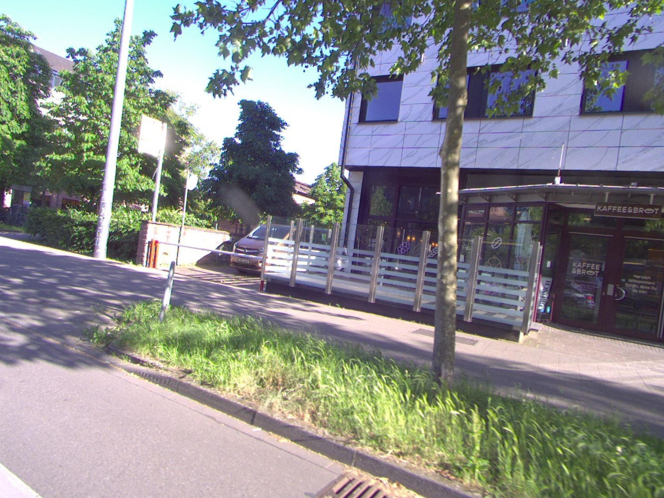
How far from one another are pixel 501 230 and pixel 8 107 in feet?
99.2

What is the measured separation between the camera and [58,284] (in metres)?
9.12

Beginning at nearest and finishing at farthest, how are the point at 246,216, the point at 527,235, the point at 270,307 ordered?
the point at 270,307, the point at 527,235, the point at 246,216

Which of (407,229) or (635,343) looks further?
(407,229)

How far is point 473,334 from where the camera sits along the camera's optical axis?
29.2ft

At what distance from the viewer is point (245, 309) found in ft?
28.7

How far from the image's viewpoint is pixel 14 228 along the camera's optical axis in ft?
78.8

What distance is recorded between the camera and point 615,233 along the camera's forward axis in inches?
413

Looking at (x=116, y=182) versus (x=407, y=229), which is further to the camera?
(x=407, y=229)

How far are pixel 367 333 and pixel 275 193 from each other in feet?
64.7

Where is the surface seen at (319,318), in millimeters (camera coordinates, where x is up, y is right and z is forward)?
(-1426, -272, 8730)

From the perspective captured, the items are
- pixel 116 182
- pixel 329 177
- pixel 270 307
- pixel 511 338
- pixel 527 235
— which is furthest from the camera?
pixel 329 177

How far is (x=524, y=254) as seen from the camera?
36.5ft

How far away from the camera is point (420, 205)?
1571 cm

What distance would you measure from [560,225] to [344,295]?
6136 mm

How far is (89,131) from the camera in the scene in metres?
19.2

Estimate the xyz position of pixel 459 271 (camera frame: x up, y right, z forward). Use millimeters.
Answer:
(-229, 1370, 4383)

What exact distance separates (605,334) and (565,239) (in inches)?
99.9

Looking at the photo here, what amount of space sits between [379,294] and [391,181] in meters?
6.01

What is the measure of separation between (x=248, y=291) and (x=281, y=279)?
103cm

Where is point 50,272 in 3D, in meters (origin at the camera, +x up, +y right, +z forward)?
(-0.59, -7.44, 10.89)

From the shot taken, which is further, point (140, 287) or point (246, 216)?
point (246, 216)

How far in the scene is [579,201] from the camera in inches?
403
